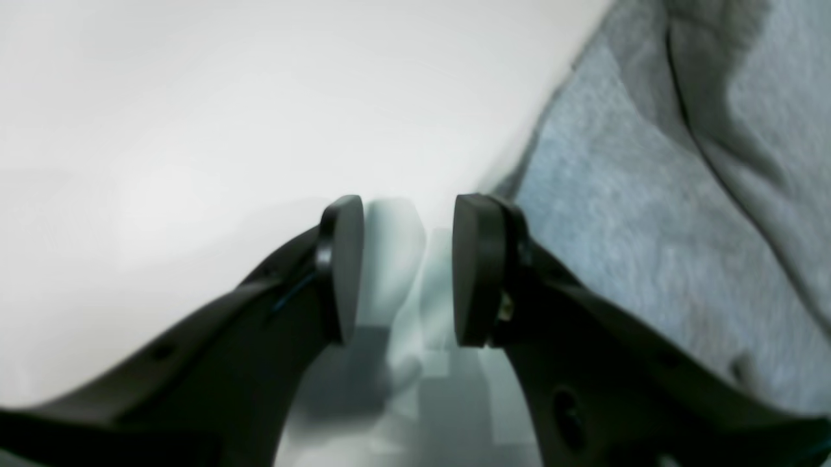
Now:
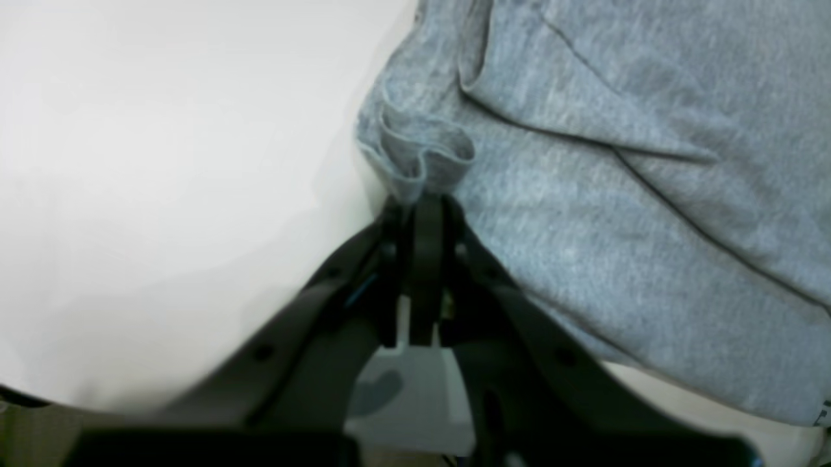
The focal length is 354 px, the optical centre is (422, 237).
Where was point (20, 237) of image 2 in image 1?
out of view
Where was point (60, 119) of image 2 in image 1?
out of view
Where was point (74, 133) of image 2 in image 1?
out of view
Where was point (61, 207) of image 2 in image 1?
out of view
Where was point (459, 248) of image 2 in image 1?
on the gripper
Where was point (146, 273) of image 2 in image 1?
out of view
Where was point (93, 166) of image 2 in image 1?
out of view
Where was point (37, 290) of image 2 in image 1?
out of view
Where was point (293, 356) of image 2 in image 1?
on the gripper
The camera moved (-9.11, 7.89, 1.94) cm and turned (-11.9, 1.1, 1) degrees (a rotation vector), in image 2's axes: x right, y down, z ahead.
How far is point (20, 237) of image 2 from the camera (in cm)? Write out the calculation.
Same point in image 1: out of view, so can't triangulate
Depth by eye ≈ 10.8 cm
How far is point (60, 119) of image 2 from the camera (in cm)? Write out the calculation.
Same point in image 1: out of view, so can't triangulate
Depth by eye ≈ 10.4 cm
